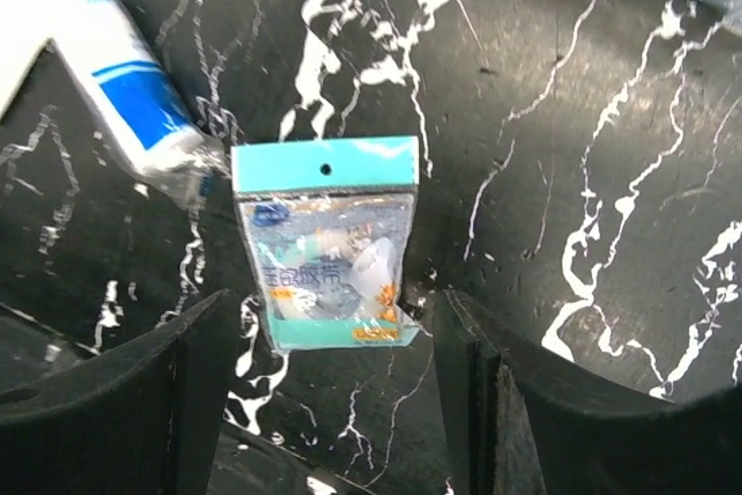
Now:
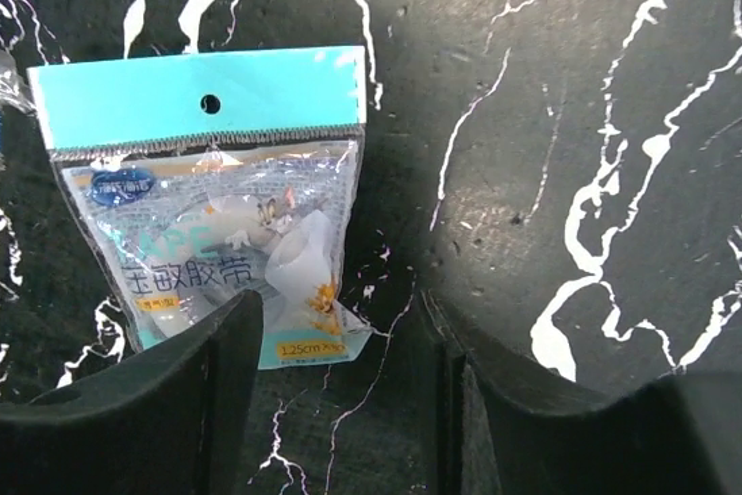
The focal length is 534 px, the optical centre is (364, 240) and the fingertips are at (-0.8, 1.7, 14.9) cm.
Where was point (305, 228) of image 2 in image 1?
[375, 247]
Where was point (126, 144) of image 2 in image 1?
[276, 190]
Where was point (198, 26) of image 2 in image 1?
[323, 126]
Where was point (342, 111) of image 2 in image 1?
[404, 175]
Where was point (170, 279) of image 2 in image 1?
[290, 278]
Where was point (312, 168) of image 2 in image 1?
[384, 210]
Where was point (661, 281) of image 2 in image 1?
[641, 309]
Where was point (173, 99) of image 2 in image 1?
[305, 166]
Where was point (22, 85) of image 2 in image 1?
[225, 156]
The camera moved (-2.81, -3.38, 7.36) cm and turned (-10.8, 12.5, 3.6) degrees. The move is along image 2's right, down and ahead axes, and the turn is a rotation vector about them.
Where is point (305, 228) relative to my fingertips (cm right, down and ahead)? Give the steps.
Same point in image 1: (375, 247)
Lens distortion: small
Without the rotation = (375, 247) rotated by (10.8, -12.5, -3.6) degrees = (253, 147)
Disparity in y = 147 - 228 = -81 px
Pixels from centre = 147 - 240 = -93 px
Depth = (focal length · move down - pixels from centre · move ahead) / disparity = (534 · (-3.38) - (-93) · 7.36) / (-81) = (-1804.92 - (-684.48)) / (-81) = -1120.44 / (-81) = 13.8 cm
Right of the camera = (x - centre x) · depth / focal length = (305 - 364) · 13.8 / 534 = -1.5 cm
Down from the camera = (y - centre y) · depth / focal length = (228 - 240) · 13.8 / 534 = -0.3 cm
From the fingertips = (right, down, depth) - fingertips = (-1.5, -0.3, 13.8) - (-0.8, 1.7, 14.9) = (-0.7, -2.0, -1.1) cm
Between the fingers? no
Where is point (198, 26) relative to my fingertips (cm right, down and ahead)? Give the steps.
Same point in image 1: (323, 126)
Lens distortion: small
Without the rotation = (323, 126) rotated by (10.8, -12.5, -3.6) degrees = (184, 14)
Disparity in x = 184 - 198 = -14 px
Pixels from centre = 184 - 364 = -180 px
Depth = (focal length · move right - pixels from centre · move ahead) / disparity = (534 · (-2.81) - (-180) · 7.36) / (-14) = (-1500.54 - (-1324.8)) / (-14) = -175.74 / (-14) = 12.6 cm
Right of the camera = (x - centre x) · depth / focal length = (198 - 364) · 12.6 / 534 = -3.9 cm
Down from the camera = (y - centre y) · depth / focal length = (26 - 240) · 12.6 / 534 = -5.0 cm
From the fingertips = (right, down, depth) - fingertips = (-3.9, -5.0, 12.6) - (-0.8, 1.7, 14.9) = (-3.1, -6.7, -2.3) cm
Between the fingers? no
